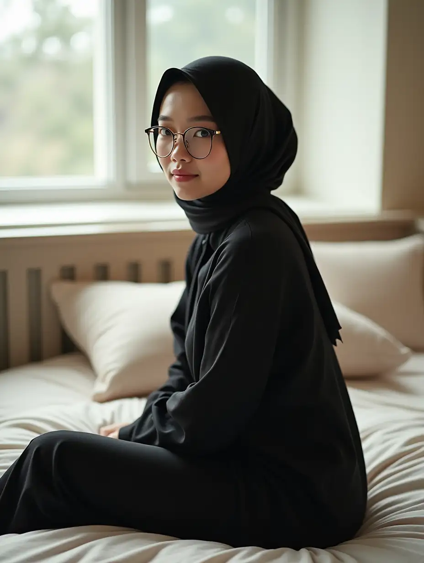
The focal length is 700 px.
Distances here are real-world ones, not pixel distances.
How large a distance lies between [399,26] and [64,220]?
49.6 inches

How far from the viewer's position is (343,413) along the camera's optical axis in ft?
3.72

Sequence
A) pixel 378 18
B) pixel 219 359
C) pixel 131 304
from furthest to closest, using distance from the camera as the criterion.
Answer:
pixel 378 18 > pixel 131 304 > pixel 219 359

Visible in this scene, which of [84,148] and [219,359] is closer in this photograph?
[219,359]

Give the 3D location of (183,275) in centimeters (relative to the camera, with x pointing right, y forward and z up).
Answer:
(-9, 218, 2)

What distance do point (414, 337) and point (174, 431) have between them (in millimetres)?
1209

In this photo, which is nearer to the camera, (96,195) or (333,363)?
(333,363)

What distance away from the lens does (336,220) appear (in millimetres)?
2326

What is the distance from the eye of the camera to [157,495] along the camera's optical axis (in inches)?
41.7

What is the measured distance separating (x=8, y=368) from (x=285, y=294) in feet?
3.90

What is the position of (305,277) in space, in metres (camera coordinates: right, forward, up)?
(0.15, 1.11, 0.01)

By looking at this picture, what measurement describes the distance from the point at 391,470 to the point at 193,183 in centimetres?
66

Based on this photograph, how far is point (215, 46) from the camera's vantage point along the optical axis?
258 centimetres

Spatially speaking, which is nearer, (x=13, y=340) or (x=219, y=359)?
(x=219, y=359)

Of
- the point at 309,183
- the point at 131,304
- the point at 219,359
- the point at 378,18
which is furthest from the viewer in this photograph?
the point at 309,183

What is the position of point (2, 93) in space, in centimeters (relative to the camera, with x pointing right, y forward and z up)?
(-71, 235, 63)

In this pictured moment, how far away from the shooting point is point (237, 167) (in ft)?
3.83

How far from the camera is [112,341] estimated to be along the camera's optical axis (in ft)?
6.02

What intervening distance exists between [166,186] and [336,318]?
1476mm

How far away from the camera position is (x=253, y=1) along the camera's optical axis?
2.62 metres

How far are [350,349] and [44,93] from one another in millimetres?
1373

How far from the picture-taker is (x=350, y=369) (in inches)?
73.3

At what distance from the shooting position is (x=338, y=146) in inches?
101
